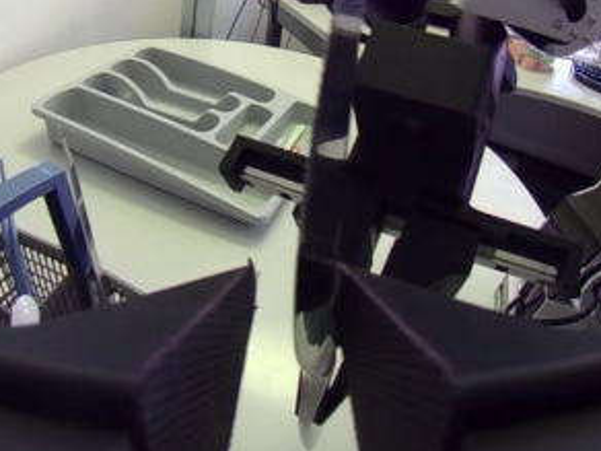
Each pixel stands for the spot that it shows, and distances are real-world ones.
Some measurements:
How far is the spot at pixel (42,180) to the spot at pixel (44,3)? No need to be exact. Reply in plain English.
As the crow flies, the spot at pixel (42,180) to the spot at pixel (44,3) is 0.77 m.
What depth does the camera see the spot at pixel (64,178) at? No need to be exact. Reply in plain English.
The spot at pixel (64,178) sits 0.24 m from the camera.
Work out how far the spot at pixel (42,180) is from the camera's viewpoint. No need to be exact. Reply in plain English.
In camera coordinates, the spot at pixel (42,180) has a depth of 0.22 m.
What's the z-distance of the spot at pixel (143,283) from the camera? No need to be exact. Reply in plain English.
The range from the camera to the spot at pixel (143,283) is 0.45 m.
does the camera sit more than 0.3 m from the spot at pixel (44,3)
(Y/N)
Y.
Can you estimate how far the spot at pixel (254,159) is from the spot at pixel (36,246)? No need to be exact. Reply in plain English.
Going straight from the spot at pixel (36,246) to the spot at pixel (254,159) covers 0.21 m.
